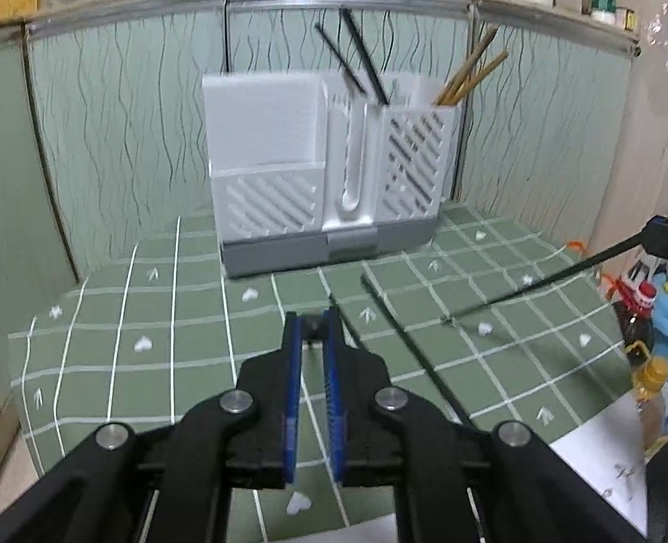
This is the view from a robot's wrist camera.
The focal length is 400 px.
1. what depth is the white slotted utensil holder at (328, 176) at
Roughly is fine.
Around 0.36 metres.
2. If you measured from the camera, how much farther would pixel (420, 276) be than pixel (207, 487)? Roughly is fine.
Around 0.34 metres.
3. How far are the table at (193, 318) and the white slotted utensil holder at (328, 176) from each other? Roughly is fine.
Around 0.18 metres.
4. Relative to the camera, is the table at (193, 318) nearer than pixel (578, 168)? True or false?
True.
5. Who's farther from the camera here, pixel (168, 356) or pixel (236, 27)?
Pixel (236, 27).
